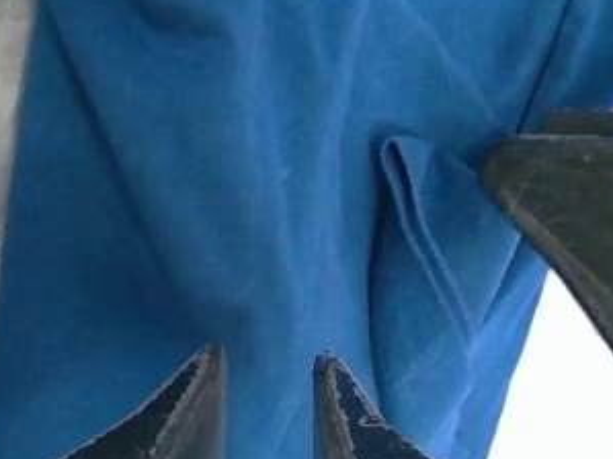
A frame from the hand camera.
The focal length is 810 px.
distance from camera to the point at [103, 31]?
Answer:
15.0 cm
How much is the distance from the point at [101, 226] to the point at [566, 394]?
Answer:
27.2 cm
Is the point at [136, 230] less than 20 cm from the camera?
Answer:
yes
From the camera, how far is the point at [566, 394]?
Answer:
36.9 cm
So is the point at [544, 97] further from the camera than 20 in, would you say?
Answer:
no
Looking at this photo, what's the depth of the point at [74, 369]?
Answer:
17.2 cm
